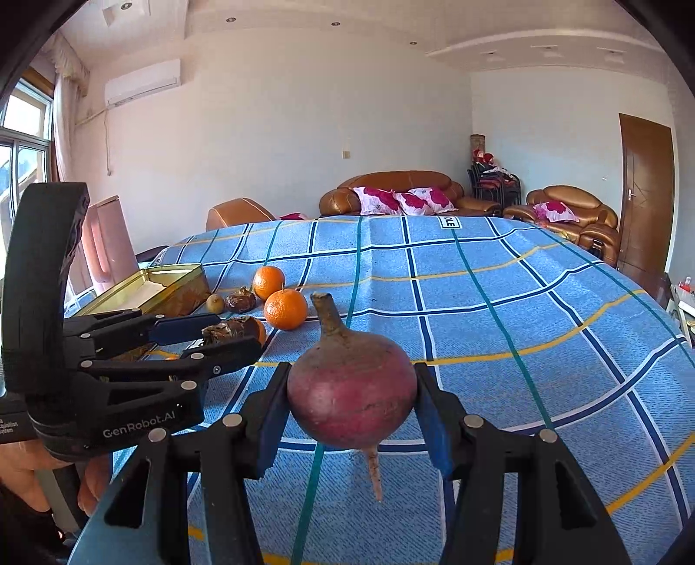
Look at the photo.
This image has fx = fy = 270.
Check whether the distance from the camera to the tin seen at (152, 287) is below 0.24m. No.
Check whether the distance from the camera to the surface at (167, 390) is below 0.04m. No.
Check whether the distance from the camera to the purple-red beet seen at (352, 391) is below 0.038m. No.
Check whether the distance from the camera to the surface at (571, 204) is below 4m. Yes.
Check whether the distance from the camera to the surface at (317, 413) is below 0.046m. No.
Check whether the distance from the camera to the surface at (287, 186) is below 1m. No.
